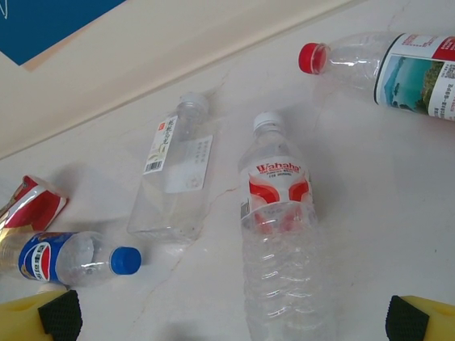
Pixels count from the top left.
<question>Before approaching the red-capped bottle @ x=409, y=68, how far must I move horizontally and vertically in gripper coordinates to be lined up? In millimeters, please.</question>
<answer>To center the red-capped bottle @ x=409, y=68 on the tool axis, the gripper moves 146 millimeters right and 48 millimeters up.</answer>
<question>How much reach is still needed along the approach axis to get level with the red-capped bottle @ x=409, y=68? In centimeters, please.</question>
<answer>About 21 centimeters along the axis.</answer>
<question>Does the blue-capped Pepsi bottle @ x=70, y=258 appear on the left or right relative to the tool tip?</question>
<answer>Left, as far as I can tell.</answer>
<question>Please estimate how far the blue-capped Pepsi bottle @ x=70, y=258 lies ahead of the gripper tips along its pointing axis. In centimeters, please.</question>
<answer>22 centimeters ahead.</answer>
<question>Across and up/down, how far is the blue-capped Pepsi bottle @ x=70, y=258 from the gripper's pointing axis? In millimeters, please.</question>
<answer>The gripper should go 183 millimeters left and 154 millimeters down.</answer>
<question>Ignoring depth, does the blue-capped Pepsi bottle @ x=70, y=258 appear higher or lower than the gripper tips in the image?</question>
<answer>The blue-capped Pepsi bottle @ x=70, y=258 is higher in the image.</answer>
